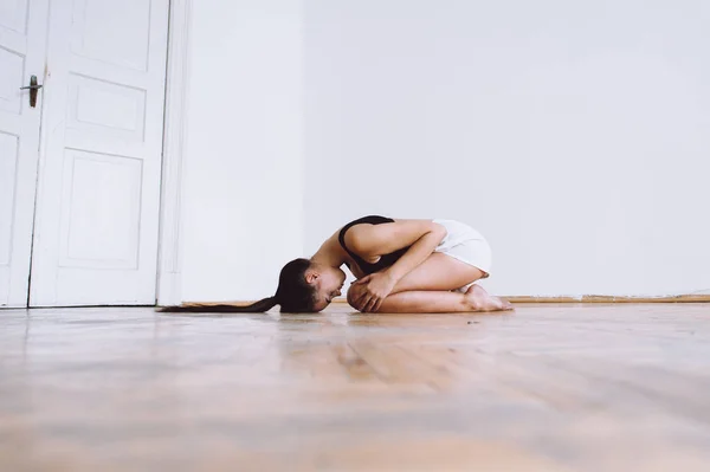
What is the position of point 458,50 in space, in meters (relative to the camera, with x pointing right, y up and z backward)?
(0.74, 1.33, -4.10)

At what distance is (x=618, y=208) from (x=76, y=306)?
3.39m

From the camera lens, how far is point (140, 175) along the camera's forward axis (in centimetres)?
302

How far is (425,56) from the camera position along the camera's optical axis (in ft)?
13.5

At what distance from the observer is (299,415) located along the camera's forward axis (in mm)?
241

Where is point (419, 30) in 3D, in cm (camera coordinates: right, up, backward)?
(46, 148, -411)

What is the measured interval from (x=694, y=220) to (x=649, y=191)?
1.16ft

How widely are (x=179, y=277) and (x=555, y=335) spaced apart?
258cm

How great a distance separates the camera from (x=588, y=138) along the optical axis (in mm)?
3984

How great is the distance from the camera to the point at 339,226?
404 cm

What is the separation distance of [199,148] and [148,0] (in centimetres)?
84

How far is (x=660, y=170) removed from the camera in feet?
12.9

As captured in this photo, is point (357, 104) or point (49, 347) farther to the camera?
point (357, 104)

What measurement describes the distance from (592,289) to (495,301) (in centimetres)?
210

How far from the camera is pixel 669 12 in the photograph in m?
4.03

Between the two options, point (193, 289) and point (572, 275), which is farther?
point (572, 275)

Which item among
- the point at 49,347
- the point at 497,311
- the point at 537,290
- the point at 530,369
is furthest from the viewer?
the point at 537,290

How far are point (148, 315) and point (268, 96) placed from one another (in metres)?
2.42

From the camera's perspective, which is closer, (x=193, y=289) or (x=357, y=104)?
(x=193, y=289)

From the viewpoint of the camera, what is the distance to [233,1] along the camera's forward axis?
367 cm

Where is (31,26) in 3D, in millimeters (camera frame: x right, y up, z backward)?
(-1537, 995, -2717)

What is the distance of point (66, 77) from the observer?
111 inches

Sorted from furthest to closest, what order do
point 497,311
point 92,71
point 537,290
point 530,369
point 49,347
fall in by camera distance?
point 537,290 > point 92,71 > point 497,311 > point 49,347 > point 530,369
